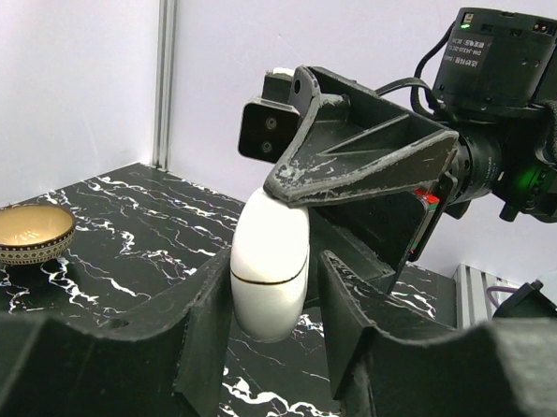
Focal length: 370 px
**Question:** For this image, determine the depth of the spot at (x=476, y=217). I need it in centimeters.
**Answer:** 69.3 cm.

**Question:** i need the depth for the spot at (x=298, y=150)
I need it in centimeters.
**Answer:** 14.0 cm.

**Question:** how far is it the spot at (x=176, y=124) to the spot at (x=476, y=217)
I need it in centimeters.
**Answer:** 68.5 cm.

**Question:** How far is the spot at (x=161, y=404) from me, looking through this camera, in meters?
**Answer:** 0.065 m.

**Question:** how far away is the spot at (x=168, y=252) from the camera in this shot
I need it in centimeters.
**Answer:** 58.4 cm.

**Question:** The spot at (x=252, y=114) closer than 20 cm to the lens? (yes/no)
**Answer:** No.

